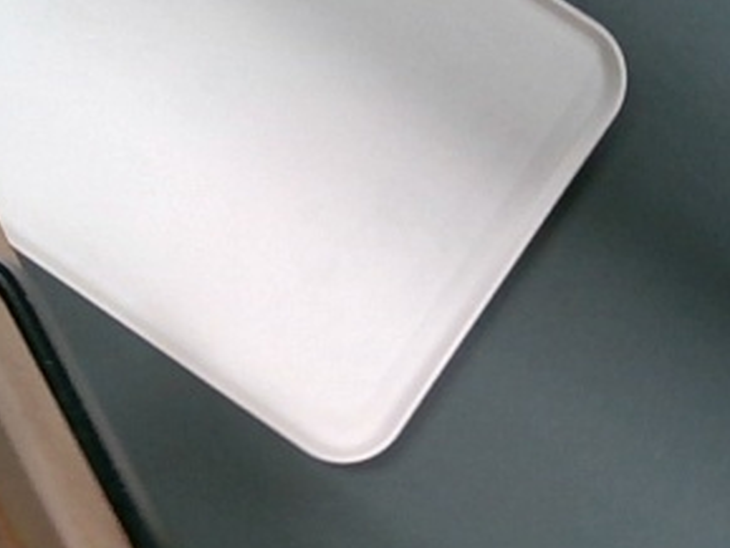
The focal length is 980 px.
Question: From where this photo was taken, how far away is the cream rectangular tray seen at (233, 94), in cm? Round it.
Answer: Around 53 cm.

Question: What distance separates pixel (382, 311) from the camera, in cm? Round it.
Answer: Estimated at 52 cm.

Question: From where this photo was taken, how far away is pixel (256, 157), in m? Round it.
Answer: It's about 0.53 m away.

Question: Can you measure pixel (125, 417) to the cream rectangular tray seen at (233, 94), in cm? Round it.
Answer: Approximately 19 cm.

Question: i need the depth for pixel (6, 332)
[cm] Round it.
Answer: 30 cm.

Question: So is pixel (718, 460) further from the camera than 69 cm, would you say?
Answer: No

